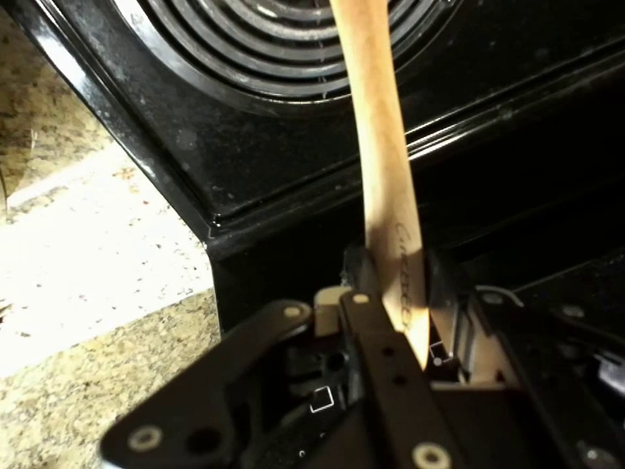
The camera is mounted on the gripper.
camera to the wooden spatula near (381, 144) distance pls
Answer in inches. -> approx. 6.3 in
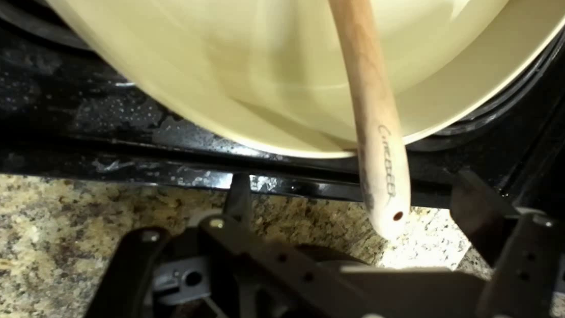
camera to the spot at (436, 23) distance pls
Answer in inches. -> approx. 8.6 in
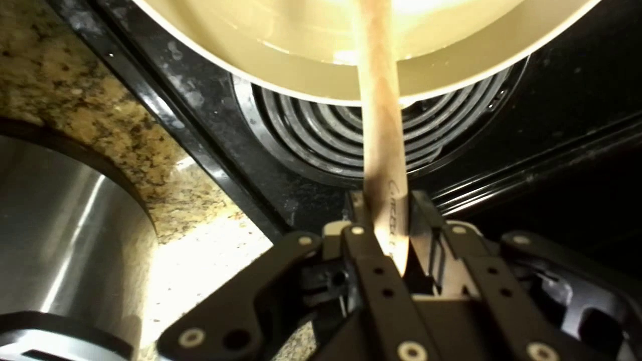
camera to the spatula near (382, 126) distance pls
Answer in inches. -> approx. 6.2 in
